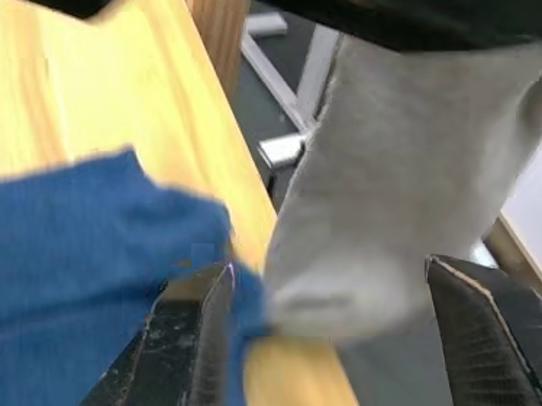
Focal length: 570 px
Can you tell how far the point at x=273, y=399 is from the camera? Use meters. About 0.243 m.
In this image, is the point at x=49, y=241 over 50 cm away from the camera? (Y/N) N
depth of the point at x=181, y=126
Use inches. Roughly 13.4 in from the viewpoint.
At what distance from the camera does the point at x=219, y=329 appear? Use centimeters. 8.6 cm from the camera.
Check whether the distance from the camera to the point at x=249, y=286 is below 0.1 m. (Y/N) N
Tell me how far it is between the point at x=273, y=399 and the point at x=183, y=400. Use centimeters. Close to 19.1 cm.
